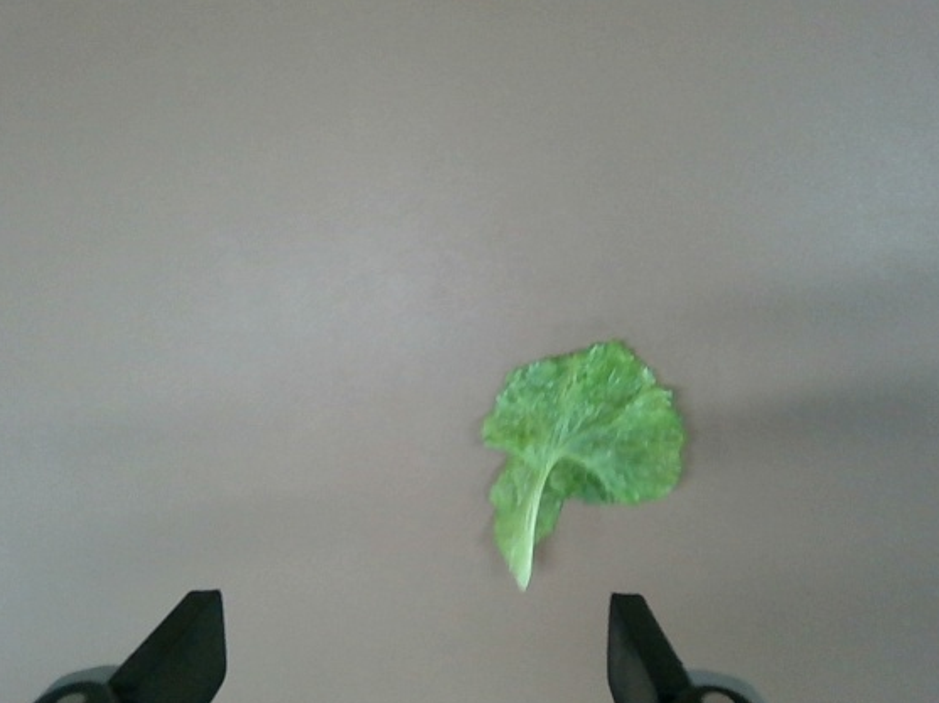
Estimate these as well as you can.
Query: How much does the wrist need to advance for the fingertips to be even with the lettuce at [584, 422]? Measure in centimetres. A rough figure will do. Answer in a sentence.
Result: Only counting the approach direction, the lettuce at [584, 422] is forward of the fingertip plane by 27 centimetres.
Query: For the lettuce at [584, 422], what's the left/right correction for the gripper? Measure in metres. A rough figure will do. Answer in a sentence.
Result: The side-to-side move that centers the gripper on the lettuce at [584, 422] is 0.09 metres to the right.
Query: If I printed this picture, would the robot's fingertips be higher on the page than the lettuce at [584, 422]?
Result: No.
